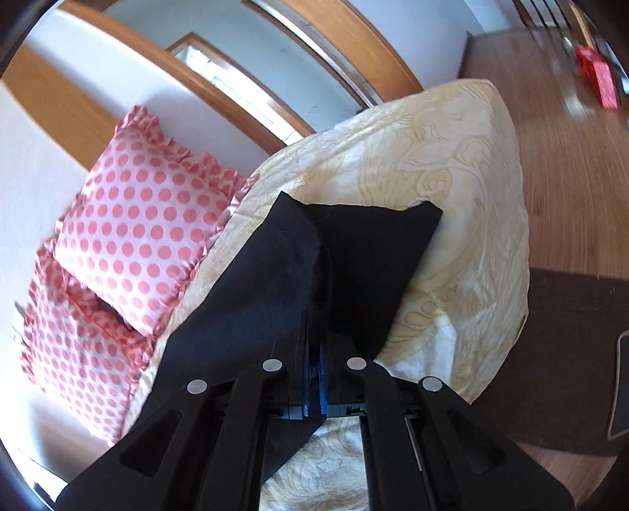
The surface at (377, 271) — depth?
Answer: 11.3 cm.
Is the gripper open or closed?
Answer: Mostly closed, pinching fabric
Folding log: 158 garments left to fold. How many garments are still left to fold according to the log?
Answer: There are 158 garments left to fold.
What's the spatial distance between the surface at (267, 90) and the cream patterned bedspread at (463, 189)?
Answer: 235.3 cm.
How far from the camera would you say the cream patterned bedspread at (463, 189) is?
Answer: 10.7 cm.
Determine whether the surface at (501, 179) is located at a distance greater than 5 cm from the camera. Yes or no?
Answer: Yes.
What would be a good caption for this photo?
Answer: A robot gripper handles black cloth on a bed with pink polka-dot pillows.
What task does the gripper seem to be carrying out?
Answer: It seems to be handling or folding a black piece of fabric on a bed.
